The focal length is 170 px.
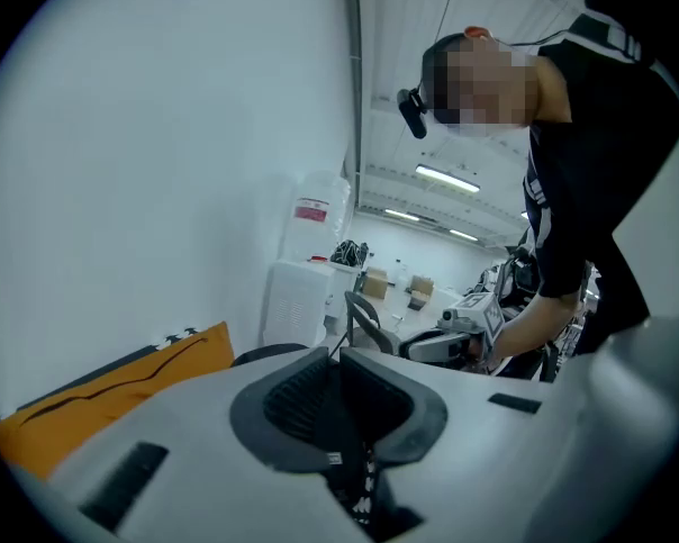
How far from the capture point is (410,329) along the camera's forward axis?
101.65 inches

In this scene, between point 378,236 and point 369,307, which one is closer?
point 369,307

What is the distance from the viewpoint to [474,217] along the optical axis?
4.014 meters

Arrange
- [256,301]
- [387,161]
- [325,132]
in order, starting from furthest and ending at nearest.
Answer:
[387,161]
[325,132]
[256,301]

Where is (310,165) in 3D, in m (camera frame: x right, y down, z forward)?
(-0.187, -0.700, 1.003)

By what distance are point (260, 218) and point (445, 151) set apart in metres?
2.944

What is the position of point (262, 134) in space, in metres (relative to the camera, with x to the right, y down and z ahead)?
(-0.279, -0.500, 0.482)

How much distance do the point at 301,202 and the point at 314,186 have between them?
0.102 meters

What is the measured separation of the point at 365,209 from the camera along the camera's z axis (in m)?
5.669

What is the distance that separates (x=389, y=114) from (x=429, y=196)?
2.856 m

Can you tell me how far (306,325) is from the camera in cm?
80.7

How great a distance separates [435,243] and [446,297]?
8.462 ft

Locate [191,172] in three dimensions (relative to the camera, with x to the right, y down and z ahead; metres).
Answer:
(-0.359, -0.240, 0.295)

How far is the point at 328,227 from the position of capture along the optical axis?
0.798 m

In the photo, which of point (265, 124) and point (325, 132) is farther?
point (325, 132)

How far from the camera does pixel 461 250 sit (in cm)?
530.3

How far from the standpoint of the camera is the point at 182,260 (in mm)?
343

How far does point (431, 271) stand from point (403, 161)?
3.974 m

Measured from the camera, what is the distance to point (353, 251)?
2.245 meters

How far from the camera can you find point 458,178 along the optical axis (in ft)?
7.354

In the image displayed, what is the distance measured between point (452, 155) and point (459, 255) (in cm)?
424.8

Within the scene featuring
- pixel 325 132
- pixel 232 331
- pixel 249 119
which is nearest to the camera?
pixel 249 119

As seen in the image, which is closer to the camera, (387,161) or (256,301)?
(256,301)
